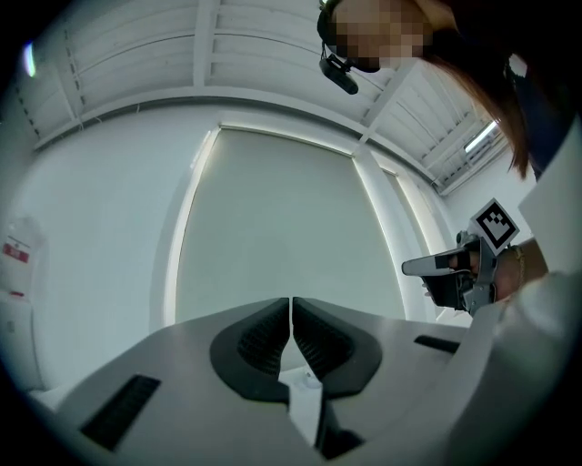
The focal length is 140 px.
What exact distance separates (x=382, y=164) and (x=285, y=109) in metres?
1.609

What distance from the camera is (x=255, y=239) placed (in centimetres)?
76.2

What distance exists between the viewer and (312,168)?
122.0 cm

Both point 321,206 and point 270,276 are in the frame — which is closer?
point 270,276

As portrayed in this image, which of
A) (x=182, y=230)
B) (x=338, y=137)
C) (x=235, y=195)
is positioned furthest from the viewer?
(x=338, y=137)

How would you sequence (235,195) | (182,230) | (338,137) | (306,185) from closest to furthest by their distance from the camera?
1. (182,230)
2. (235,195)
3. (306,185)
4. (338,137)

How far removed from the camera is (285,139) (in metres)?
1.310

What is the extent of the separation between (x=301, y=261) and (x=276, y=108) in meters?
1.663

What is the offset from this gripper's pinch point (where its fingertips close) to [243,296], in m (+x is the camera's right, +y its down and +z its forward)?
(-0.242, 0.263, 0.507)

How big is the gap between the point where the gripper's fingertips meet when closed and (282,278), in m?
0.642

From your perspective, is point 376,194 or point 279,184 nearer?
point 279,184

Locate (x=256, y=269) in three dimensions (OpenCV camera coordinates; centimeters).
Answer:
(-17.9, 20.0, 69.4)

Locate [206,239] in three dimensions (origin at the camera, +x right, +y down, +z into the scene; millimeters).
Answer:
(-452, 43, 671)

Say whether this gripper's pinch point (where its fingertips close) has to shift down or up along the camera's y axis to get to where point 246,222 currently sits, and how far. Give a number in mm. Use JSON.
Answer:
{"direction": "up", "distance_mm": 108}

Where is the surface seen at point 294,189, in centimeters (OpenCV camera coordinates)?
(2.4, -32.2, 102.2)

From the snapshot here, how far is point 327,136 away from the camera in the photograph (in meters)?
1.397

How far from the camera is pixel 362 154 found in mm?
1523

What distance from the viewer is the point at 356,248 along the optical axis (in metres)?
0.985

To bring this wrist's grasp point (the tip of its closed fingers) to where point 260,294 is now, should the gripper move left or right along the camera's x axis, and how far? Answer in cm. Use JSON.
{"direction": "left", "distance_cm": 16.1}

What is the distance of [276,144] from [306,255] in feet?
3.654

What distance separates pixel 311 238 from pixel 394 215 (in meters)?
0.934

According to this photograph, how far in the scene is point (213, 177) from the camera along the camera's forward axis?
84.3cm

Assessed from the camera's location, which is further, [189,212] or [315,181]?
[315,181]

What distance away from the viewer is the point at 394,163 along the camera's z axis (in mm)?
1759

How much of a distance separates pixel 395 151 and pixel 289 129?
1744mm

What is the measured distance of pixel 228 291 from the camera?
60.4cm

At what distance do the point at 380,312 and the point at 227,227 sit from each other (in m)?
1.199
